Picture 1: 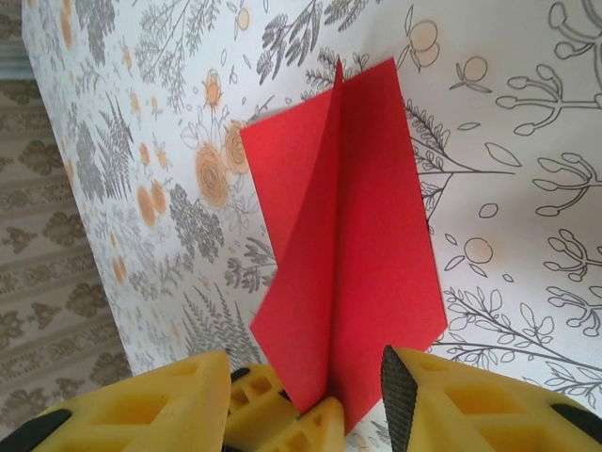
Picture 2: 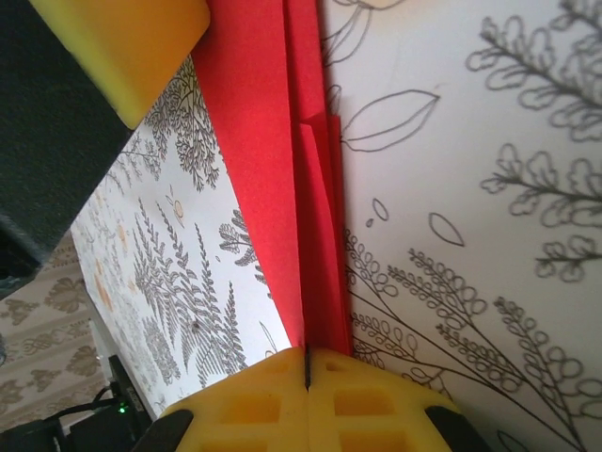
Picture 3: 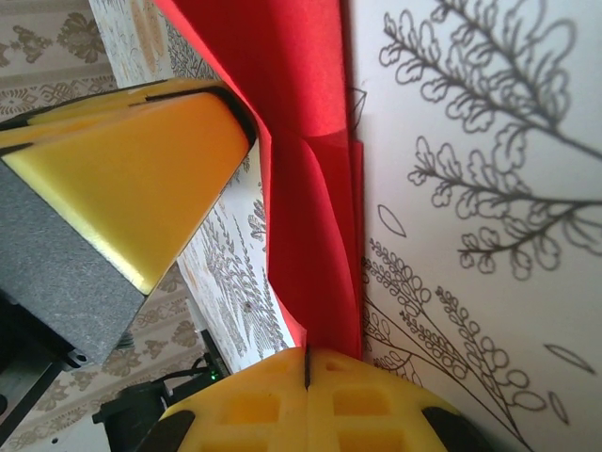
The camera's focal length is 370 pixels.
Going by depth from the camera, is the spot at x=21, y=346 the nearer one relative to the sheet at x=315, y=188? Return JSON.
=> {"value": false}
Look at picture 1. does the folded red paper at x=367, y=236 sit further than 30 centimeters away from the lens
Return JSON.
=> {"value": false}
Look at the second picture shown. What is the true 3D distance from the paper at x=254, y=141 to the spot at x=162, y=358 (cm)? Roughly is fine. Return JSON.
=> {"value_cm": 22}
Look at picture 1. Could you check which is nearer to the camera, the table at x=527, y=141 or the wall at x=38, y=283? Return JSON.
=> {"value": "table"}
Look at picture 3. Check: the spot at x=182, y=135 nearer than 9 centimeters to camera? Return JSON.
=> {"value": true}
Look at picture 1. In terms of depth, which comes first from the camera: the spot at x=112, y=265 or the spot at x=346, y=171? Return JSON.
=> {"value": "spot at x=346, y=171"}
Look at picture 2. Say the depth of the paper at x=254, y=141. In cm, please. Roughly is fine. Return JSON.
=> {"value_cm": 9}
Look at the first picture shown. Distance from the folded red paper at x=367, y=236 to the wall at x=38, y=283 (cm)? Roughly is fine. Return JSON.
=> {"value_cm": 72}
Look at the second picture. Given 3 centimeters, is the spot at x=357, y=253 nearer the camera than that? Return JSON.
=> {"value": false}
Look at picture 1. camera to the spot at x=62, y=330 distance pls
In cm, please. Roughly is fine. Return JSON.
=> {"value_cm": 66}
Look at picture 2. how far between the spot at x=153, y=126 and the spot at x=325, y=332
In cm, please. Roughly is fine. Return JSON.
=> {"value_cm": 11}
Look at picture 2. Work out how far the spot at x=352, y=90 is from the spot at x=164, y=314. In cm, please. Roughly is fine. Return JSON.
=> {"value_cm": 19}
